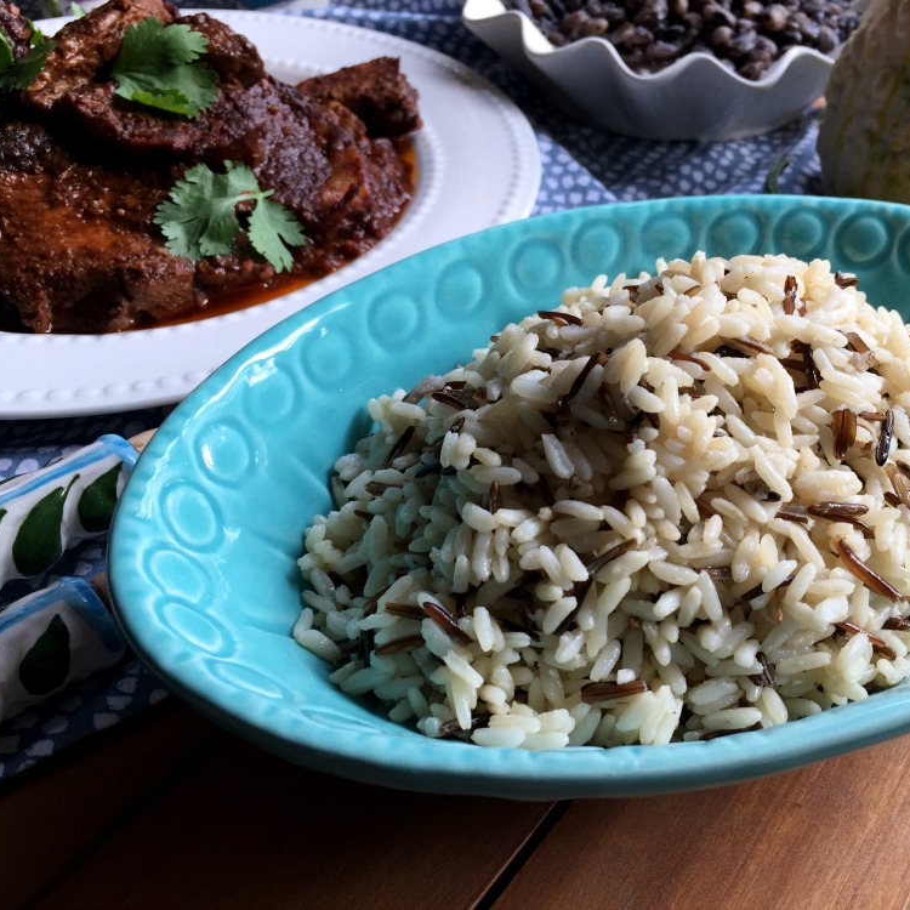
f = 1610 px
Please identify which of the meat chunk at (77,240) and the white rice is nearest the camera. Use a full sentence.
Depth-wise, of the meat chunk at (77,240) and the white rice, the nearer is the white rice.
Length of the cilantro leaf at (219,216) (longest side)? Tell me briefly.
Along its longest axis, the cilantro leaf at (219,216) measures 0.049m.
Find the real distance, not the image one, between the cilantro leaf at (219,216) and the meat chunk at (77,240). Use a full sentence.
distance from the cilantro leaf at (219,216) to the meat chunk at (77,240) is roughly 0.048m
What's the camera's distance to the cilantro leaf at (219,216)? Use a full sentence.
The cilantro leaf at (219,216) has a depth from the camera of 0.539m.
